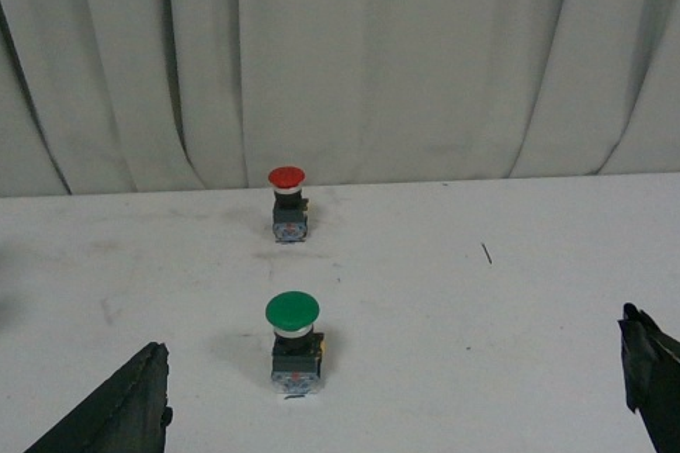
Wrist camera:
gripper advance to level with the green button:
0.23 m.
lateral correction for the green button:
Left.
